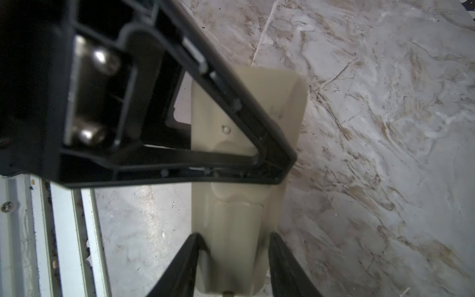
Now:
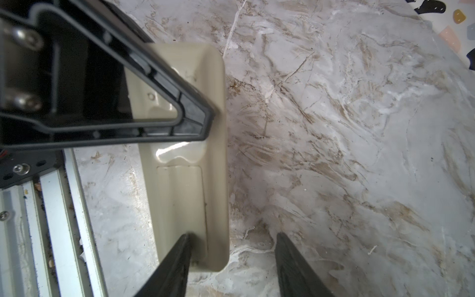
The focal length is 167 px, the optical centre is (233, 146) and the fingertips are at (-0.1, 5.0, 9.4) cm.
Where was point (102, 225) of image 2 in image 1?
[112, 229]
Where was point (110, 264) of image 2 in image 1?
[118, 273]
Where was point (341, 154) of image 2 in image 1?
[378, 178]
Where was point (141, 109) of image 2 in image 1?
[206, 138]
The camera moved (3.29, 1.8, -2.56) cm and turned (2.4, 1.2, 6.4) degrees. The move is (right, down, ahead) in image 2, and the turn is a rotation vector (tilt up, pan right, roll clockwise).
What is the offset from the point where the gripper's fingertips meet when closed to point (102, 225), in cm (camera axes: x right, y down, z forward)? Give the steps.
Match in image 1: (112, 229)
Lens distortion: small
Corrected for the turn = (112, 229) rotated by (-2.4, -1.2, -6.4) degrees = (114, 253)
Parallax in y = 253 − 225 = 28 px
Pixels from centre = 253 − 146 = 107 px
Depth = (focal length × move down − pixels from centre × move ahead) / parallax = (167 × 1.8 − 107 × (-2.56)) / 28 = (300.6 − (-273.92)) / 28 = 574.52 / 28 = 20.5 cm
Right of the camera ≈ -16.1 cm
Down from the camera ≈ 9.1 cm
Offset = (right, down, depth) − fingertips = (-16.1, 9.1, 20.5) − (-0.1, 5.0, 9.4) = (-16.0, 4.1, 11.1) cm
Between the fingers? no
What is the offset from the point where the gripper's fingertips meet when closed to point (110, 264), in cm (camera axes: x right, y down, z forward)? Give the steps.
Match in image 1: (118, 273)
Lens distortion: small
Corrected for the turn = (118, 273) rotated by (-2.4, -1.2, -6.4) degrees = (125, 299)
Parallax in y = 299 − 264 = 35 px
Pixels from centre = 299 − 146 = 153 px
Depth = (focal length × move down − pixels from centre × move ahead) / parallax = (167 × 1.8 − 153 × (-2.56)) / 35 = (300.6 − (-391.68)) / 35 = 692.28 / 35 = 19.8 cm
Right of the camera ≈ -14.6 cm
Down from the camera ≈ 13.1 cm
Offset = (right, down, depth) − fingertips = (-14.6, 13.1, 19.8) − (-0.1, 5.0, 9.4) = (-14.5, 8.1, 10.4) cm
Between the fingers? no
